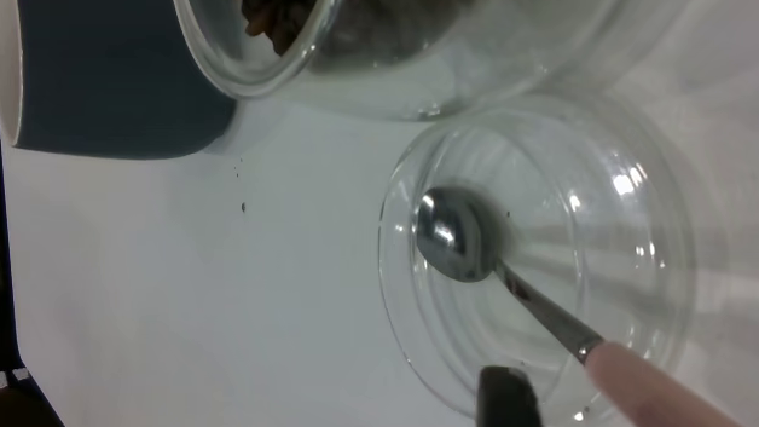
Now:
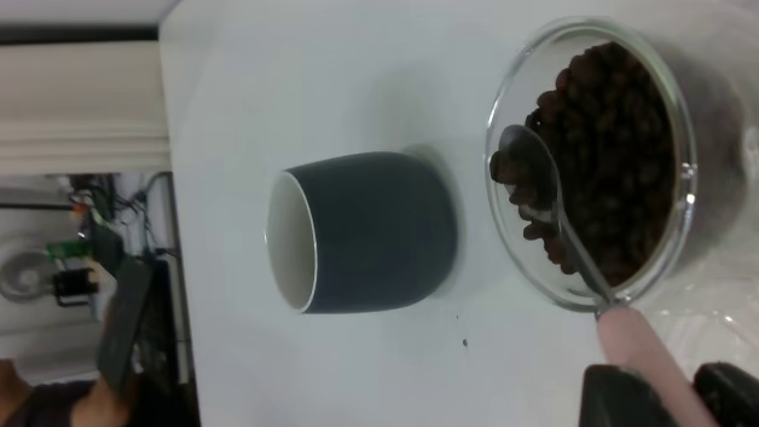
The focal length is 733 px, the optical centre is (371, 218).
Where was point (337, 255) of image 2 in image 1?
[56, 68]
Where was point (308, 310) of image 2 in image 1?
[20, 145]
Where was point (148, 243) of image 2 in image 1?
out of view
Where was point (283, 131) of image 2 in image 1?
out of view
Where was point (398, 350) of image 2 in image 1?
[182, 220]
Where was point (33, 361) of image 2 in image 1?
out of view
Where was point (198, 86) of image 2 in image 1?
out of view
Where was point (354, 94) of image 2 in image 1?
out of view
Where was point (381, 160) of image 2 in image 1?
out of view
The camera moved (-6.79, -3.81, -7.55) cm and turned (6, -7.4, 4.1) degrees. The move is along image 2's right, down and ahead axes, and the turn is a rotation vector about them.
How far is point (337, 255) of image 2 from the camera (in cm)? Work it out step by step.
Same point in image 1: (56, 68)
Lens distortion: small
With the camera's turn undone = (56, 68) rotated by (-6, 7.4, -4.1) degrees = (160, 170)
Parallax in x = 160 − 337 = -177 px
Pixels from centre = 160 − 371 = -211 px
Depth = (focal length × move right − pixels from centre × move ahead) ÷ parallax = (733 × (-6.79) − (-211) × (-7.55)) ÷ (-177) = (-4977.07 − 1593.05) ÷ (-177) = -6570.12 ÷ (-177) = 37.1 cm
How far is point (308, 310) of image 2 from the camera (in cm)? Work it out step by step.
Same point in image 1: (20, 145)
Lens distortion: small
With the camera's turn undone = (20, 145) rotated by (-6, 7.4, -4.1) degrees = (130, 244)
Parallax in x = 130 − 308 = -178 px
Pixels from centre = 130 − 371 = -241 px
Depth = (focal length × move right − pixels from centre × move ahead) ÷ parallax = (733 × (-6.79) − (-241) × (-7.55)) ÷ (-178) = (-4977.07 − 1819.55) ÷ (-178) = -6796.62 ÷ (-178) = 38.2 cm
